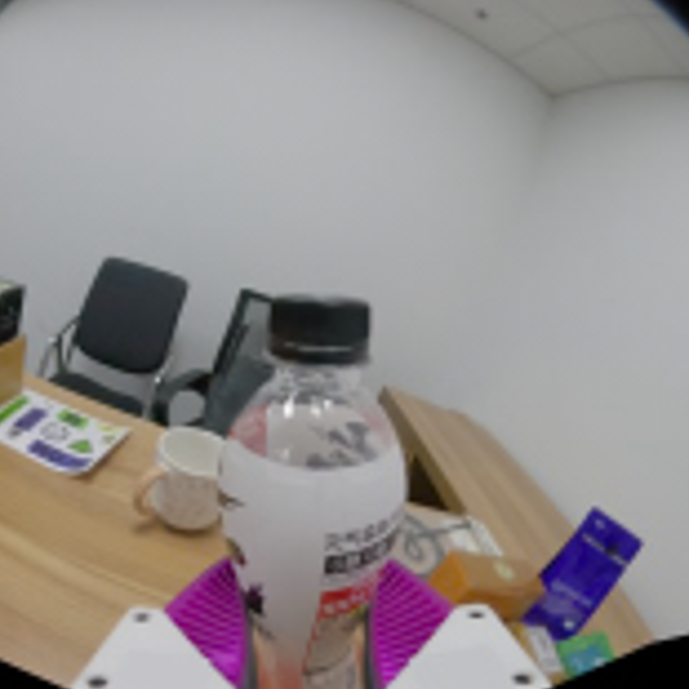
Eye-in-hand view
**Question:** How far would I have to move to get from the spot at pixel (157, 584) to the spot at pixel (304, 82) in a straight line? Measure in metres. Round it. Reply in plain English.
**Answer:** I get 1.80 m.

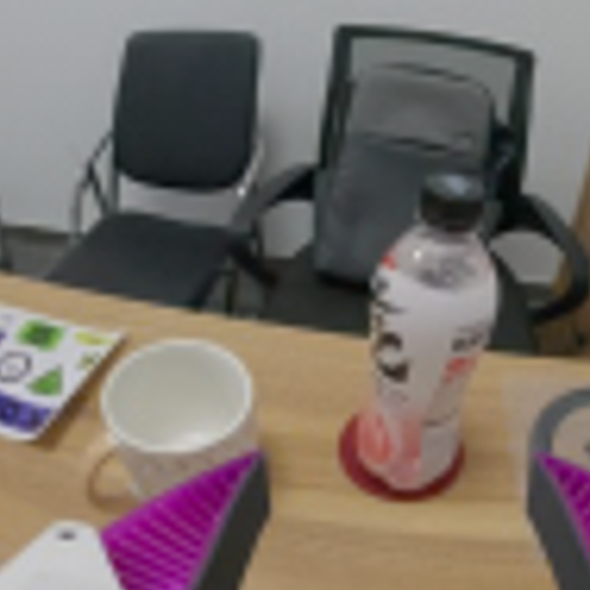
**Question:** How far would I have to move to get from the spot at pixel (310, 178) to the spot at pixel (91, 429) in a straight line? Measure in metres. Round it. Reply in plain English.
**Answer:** I get 0.80 m.

